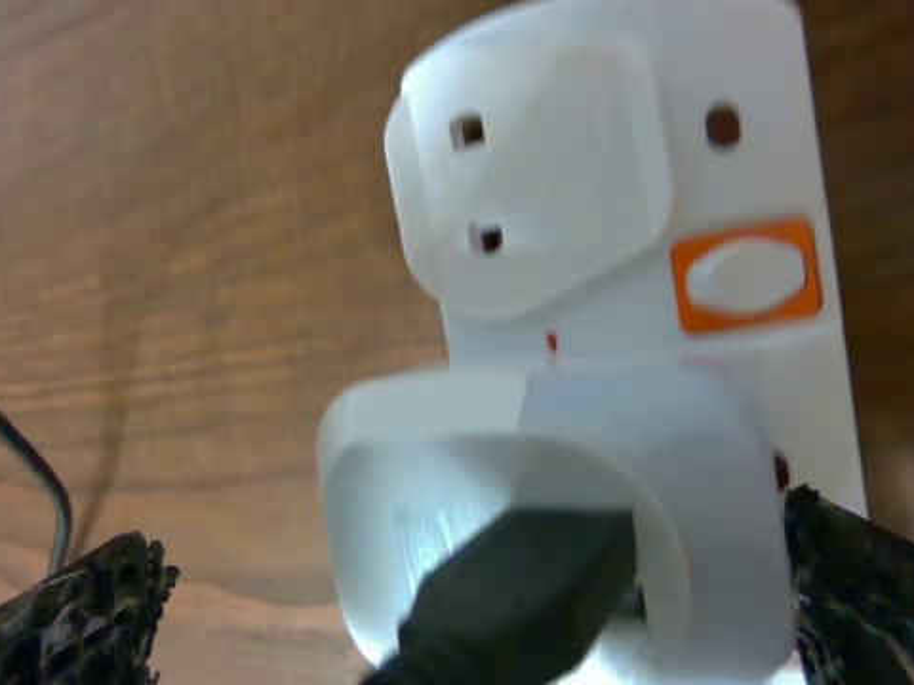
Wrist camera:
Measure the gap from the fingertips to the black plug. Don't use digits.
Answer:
four centimetres
